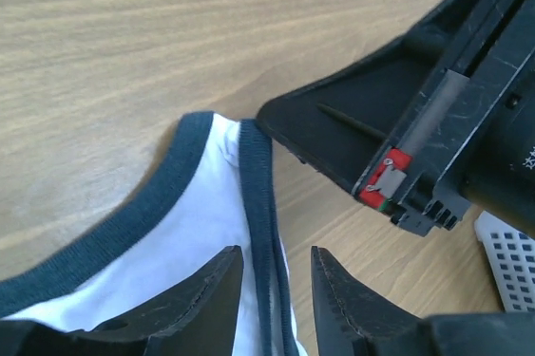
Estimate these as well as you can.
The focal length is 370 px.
Question: Which way across the photo must the navy-edged strap at (x=259, y=198) be dragged so that it reaches the basket at (x=525, y=265)? Answer right or left.
Answer: Right

Question: Picture the gripper moving 1 inch forward the way it points: would its fingertips end up short of the navy-edged strap at (x=259, y=198)? Reply YES or NO.
Answer: YES

Question: Say the robot moves its gripper 6 inches forward in the direction it's pointing. Would the fingertips end up past where they'd be level with the basket at (x=525, y=265)? Reply YES or NO.
Answer: YES

Question: Starting at the navy-edged strap at (x=259, y=198) in the picture, would you move down or up to reach the basket at (x=525, y=265)?
Answer: Down

